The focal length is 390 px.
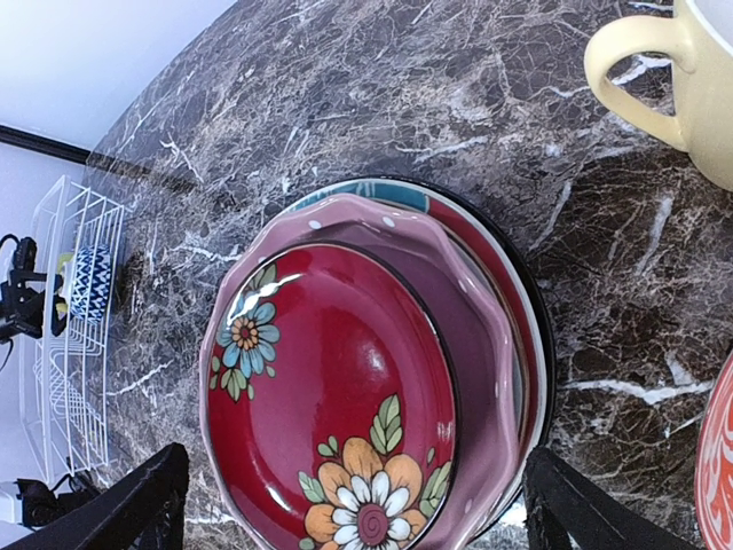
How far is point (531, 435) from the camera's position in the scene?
0.136 m

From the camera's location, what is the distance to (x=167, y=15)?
45.4 cm

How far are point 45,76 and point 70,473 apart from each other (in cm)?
78.4

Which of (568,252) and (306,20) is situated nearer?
(568,252)

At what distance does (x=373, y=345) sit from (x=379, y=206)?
6.0 centimetres

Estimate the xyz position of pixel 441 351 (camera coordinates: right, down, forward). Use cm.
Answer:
(3.0, 2.6, 13.3)

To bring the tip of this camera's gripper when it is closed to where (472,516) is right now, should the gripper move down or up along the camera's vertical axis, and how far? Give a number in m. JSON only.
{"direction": "down", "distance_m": 0.033}

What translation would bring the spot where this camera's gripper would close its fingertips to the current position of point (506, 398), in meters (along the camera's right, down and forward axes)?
(0.050, -0.011, 0.027)

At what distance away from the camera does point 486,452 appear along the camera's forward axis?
0.397 ft

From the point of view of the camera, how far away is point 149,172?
18.70 inches

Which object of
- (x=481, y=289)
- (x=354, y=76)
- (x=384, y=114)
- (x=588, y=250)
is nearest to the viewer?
(x=481, y=289)

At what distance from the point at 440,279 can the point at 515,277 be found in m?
0.034

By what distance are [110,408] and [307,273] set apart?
1.591 ft

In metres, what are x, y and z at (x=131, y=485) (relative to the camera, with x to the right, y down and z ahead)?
(-0.049, 0.046, 0.068)

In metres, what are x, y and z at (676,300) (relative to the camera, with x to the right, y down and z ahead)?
(0.147, 0.012, 0.138)

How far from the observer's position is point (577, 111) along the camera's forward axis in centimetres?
17.5

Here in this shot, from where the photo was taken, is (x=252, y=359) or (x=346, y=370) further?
(x=252, y=359)

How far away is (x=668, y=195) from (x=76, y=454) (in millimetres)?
914

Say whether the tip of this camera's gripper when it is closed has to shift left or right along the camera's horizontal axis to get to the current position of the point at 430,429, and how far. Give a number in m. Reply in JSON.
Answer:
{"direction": "right", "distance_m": 0.027}

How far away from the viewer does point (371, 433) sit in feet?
0.520

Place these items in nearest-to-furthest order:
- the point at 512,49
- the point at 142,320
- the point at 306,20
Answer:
the point at 512,49, the point at 306,20, the point at 142,320

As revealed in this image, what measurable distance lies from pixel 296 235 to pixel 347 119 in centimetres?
11.8

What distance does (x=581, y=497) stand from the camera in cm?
6.5

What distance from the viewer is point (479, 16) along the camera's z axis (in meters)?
0.216

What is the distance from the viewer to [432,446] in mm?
135

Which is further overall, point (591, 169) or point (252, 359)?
point (252, 359)

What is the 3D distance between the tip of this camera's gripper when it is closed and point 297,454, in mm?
100
